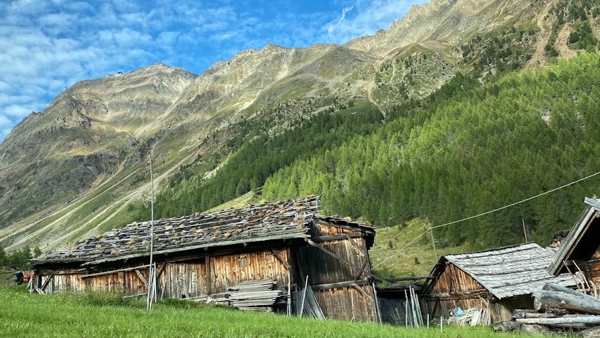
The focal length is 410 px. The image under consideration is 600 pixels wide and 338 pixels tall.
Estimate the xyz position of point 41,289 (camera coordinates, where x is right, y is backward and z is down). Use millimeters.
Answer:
(-16470, -25897, 7693)

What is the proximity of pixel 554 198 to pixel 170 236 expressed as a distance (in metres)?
64.2

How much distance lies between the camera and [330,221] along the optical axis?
25799 millimetres

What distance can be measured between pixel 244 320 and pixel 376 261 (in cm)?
5068

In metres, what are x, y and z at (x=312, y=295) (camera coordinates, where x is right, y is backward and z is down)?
(0.73, -24.01, 7.40)

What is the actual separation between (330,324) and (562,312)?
20.9ft

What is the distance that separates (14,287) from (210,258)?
61.2 ft

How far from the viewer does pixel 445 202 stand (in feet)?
256

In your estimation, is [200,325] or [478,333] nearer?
[200,325]

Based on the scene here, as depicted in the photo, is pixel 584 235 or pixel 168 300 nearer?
pixel 584 235

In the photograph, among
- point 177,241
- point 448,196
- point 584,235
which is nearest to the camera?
point 584,235

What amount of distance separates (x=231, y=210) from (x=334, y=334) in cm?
2070

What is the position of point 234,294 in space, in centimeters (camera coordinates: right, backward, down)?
(-350, -2200, 673)

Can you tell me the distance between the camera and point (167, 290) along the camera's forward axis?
78.0 ft

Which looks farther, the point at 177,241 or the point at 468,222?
the point at 468,222

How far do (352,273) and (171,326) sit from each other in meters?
17.2

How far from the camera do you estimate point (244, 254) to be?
2336 cm

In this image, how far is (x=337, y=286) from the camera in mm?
24606

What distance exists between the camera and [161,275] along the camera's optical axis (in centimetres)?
2415

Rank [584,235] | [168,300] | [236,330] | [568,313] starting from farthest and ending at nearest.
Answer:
[168,300] > [584,235] > [568,313] > [236,330]

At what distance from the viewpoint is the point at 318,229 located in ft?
85.3

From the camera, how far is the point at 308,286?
79.6 ft

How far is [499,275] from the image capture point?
27.0m
